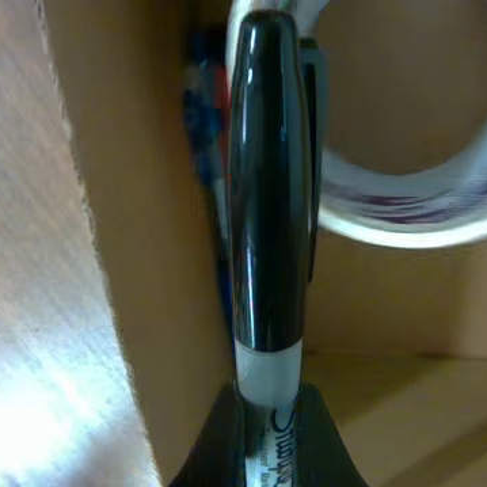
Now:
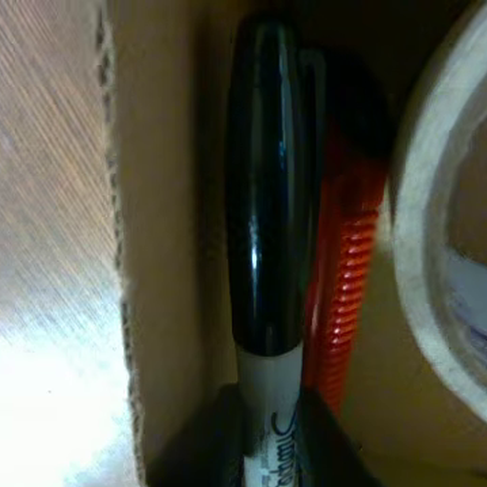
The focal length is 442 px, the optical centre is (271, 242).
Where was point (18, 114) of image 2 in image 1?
out of view
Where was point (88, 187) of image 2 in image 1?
[54, 143]
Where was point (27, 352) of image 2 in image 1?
[15, 294]
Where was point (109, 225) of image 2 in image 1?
[72, 174]
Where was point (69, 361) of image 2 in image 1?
[50, 299]
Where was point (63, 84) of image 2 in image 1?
[28, 61]
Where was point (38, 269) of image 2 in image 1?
[19, 218]
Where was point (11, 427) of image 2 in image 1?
[6, 370]
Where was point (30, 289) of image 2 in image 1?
[14, 237]
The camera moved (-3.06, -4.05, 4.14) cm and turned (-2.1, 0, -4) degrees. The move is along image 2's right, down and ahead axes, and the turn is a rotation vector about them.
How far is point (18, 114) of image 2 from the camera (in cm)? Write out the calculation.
In image 1: out of view, so can't triangulate
Estimated depth ~ 15.5 cm
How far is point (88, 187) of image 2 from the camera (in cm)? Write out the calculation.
In image 1: (54, 143)
Lens distortion: small
Corrected for the turn = (54, 143) rotated by (2.1, 0, 4) degrees = (60, 111)
Shift in y = 111 - 187 = -76 px
Pixels from centre = 111 - 242 = -131 px
Depth = (focal length * move down - pixels from centre * move ahead) / shift = (442 * (-4.05) - (-131) * 4.14) / (-76) = (-1790.1 - (-542.34)) / (-76) = -1247.76 / (-76) = 16.4 cm
